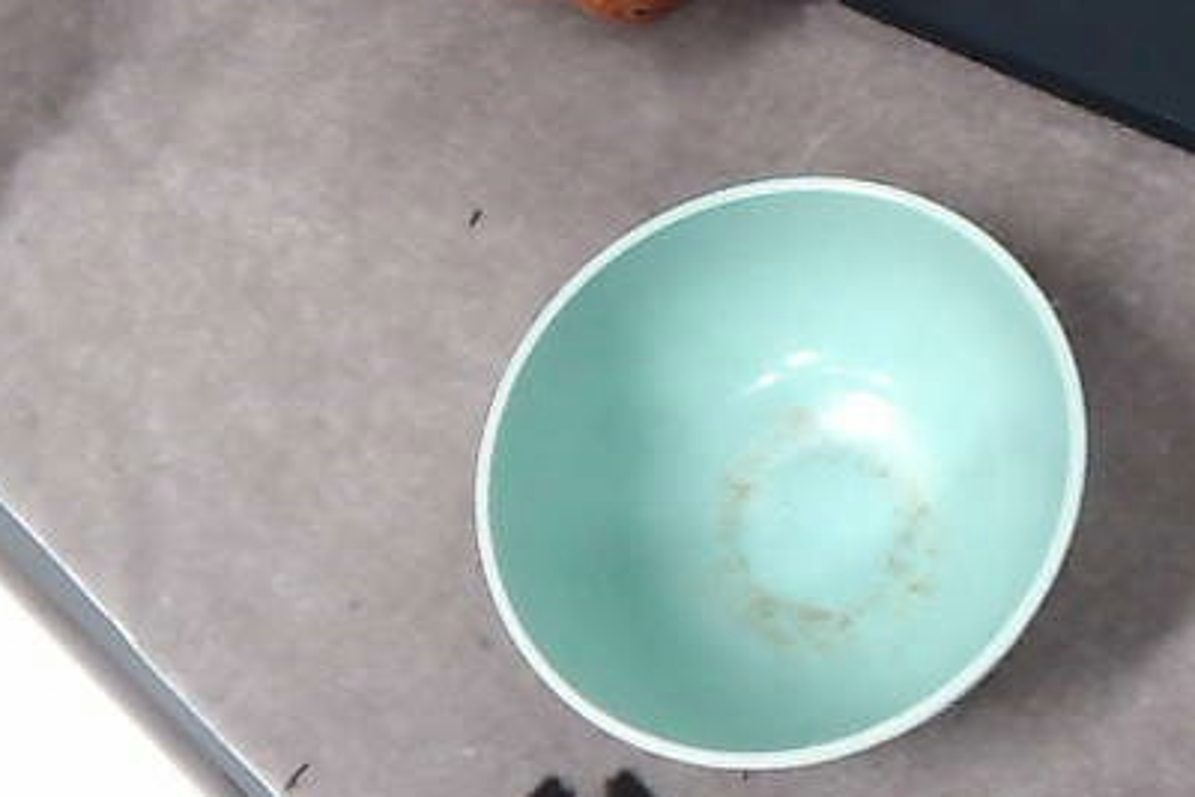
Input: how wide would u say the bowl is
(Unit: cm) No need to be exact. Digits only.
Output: 12
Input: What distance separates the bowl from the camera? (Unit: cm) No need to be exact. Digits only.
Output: 31
